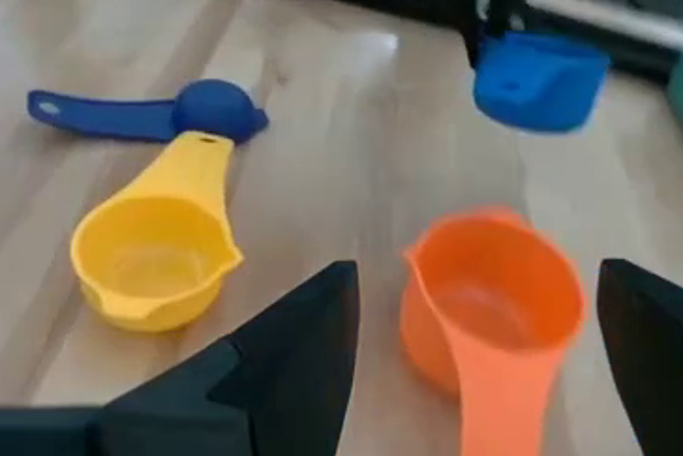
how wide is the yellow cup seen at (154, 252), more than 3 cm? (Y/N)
Y.
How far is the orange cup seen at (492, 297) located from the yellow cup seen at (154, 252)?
17.2 cm.
